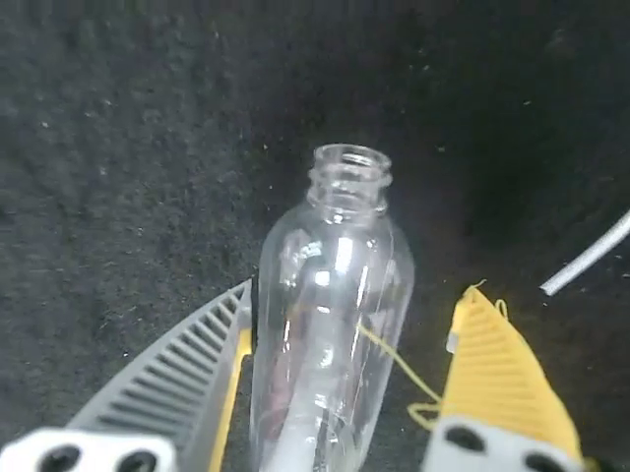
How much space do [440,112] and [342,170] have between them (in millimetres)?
37

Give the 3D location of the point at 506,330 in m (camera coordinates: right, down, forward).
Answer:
(0.048, 0.024, 0.106)

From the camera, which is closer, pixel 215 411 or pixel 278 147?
pixel 215 411

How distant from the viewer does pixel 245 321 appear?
0.117m

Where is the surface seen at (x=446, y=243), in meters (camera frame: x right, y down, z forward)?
(0.047, 0.004, 0.148)

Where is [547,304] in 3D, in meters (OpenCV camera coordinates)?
(0.087, 0.026, 0.161)

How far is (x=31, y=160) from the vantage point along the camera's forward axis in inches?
5.06

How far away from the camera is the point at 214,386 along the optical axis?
0.307 ft

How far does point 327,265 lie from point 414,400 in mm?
96

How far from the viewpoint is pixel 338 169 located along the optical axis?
118 millimetres

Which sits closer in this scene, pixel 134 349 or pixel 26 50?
pixel 26 50

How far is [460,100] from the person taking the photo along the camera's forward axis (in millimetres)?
128

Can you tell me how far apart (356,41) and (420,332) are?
103mm

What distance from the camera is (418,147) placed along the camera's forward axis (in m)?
0.134

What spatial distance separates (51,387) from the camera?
0.168m

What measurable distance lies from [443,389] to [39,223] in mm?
153

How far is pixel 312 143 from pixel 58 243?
3.36 inches

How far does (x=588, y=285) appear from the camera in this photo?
0.158 meters

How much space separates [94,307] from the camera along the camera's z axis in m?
0.153

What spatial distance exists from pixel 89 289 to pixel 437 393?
0.136 meters

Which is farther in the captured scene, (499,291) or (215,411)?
(499,291)
